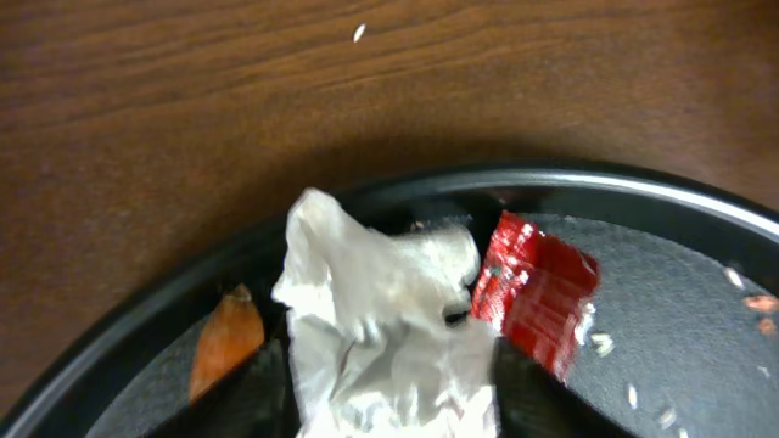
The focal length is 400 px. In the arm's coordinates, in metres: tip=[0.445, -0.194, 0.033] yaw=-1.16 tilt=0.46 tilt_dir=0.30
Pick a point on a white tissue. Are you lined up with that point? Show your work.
White tissue: pixel (391, 370)
Spot straight below the gripper: (383, 340)
Offset right in the picture ≈ 0.002 m
Offset up in the picture ≈ -0.007 m
Picture right, in the arm's axes = (cos(yaw), sin(yaw)) = (cos(-1.16), sin(-1.16)) = (0.399, -0.917)
Picture up, in the arm's axes = (-sin(yaw), cos(yaw)) = (0.917, 0.399)
Move = offset right * picture right + offset up * picture up = 0.002 * (0.399, -0.917) + (-0.007) * (0.917, 0.399) = (-0.006, -0.005) m
Goal = tip + move = (0.445, -0.194) + (-0.006, -0.005) = (0.439, -0.199) m
Distance to move = sqrt((-0.006)^2 + (-0.005)^2) = 0.008 m
Lined up (within 0.02 m)? 0.008 < 0.02, so yes
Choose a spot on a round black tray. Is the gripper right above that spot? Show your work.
Round black tray: pixel (666, 230)
Spot straight below the gripper: (383, 340)
Offset right in the picture ≈ 0.096 m
Offset up in the picture ≈ 0.031 m
Picture right, in the arm's axes = (cos(yaw), sin(yaw)) = (cos(-1.16), sin(-1.16)) = (0.399, -0.917)
Picture up, in the arm's axes = (-sin(yaw), cos(yaw)) = (0.917, 0.399)
Move = offset right * picture right + offset up * picture up = 0.096 * (0.399, -0.917) + 0.031 * (0.917, 0.399) = (0.067, -0.076) m
Goal = tip + move = (0.445, -0.194) + (0.067, -0.076) = (0.512, -0.270) m
Distance to move = sqrt(0.067^2 + (-0.076)^2) = 0.101 m
Lined up (within 0.02 m)? 0.101 >= 0.02, so no
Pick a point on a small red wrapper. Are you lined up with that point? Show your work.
Small red wrapper: pixel (533, 293)
Spot straight below the gripper: (383, 340)
Offset right in the picture ≈ 0.046 m
Offset up in the picture ≈ 0.012 m
Picture right, in the arm's axes = (cos(yaw), sin(yaw)) = (cos(-1.16), sin(-1.16)) = (0.399, -0.917)
Picture up, in the arm's axes = (-sin(yaw), cos(yaw)) = (0.917, 0.399)
Move = offset right * picture right + offset up * picture up = 0.046 * (0.399, -0.917) + 0.012 * (0.917, 0.399) = (0.029, -0.037) m
Goal = tip + move = (0.445, -0.194) + (0.029, -0.037) = (0.474, -0.231) m
Distance to move = sqrt(0.029^2 + (-0.037)^2) = 0.047 m
Lined up (within 0.02 m)? 0.047 >= 0.02, so no
